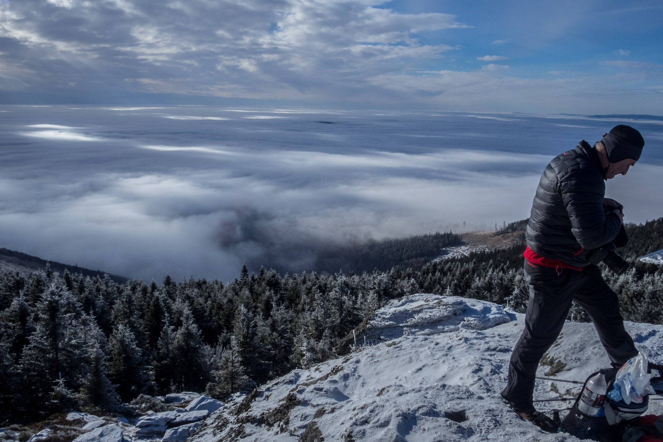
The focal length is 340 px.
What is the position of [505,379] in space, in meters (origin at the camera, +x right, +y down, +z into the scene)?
(3.04, 2.77, 6.00)

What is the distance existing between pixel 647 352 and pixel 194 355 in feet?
103

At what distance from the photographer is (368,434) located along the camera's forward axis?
447 cm

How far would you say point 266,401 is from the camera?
688 centimetres

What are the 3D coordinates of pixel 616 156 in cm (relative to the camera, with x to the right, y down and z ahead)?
(346, -79, 418)

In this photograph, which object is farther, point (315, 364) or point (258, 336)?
point (258, 336)

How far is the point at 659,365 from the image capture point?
5348 mm

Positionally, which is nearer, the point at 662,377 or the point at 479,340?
the point at 662,377

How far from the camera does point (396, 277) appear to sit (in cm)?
6594

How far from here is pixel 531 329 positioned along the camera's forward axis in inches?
186

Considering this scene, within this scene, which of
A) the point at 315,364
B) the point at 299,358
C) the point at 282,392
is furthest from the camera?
the point at 299,358

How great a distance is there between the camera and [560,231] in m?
4.37

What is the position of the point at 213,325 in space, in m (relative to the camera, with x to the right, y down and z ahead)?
(-16.16, 14.34, 46.88)

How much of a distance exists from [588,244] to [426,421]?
3.03 meters

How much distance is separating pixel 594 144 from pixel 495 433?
4.08m

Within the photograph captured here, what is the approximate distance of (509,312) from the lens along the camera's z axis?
11.4 meters

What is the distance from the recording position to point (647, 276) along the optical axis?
1805 inches

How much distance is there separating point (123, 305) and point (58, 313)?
17.8m

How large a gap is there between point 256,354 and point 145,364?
9.49 meters

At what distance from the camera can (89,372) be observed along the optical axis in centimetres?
2005

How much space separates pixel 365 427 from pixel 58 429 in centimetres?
1055

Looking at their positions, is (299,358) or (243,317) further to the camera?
(243,317)

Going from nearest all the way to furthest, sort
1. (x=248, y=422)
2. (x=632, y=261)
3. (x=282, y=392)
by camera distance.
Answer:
(x=248, y=422) → (x=282, y=392) → (x=632, y=261)
